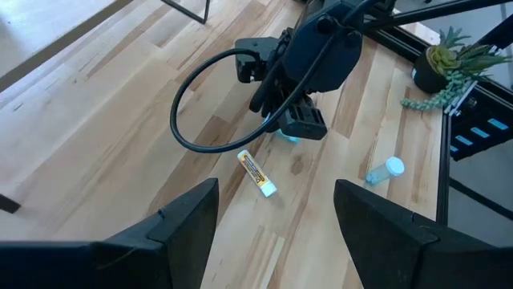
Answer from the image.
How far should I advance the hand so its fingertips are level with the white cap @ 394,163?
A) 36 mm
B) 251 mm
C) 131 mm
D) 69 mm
B) 251 mm
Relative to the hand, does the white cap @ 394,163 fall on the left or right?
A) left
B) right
B) right
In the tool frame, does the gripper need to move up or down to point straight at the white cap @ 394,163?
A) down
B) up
A) down
